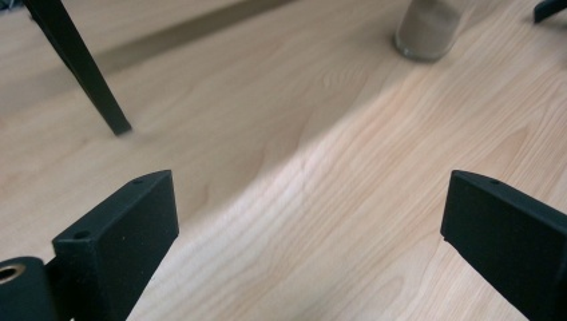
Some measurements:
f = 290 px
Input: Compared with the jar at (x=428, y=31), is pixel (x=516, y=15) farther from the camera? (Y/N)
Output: Y
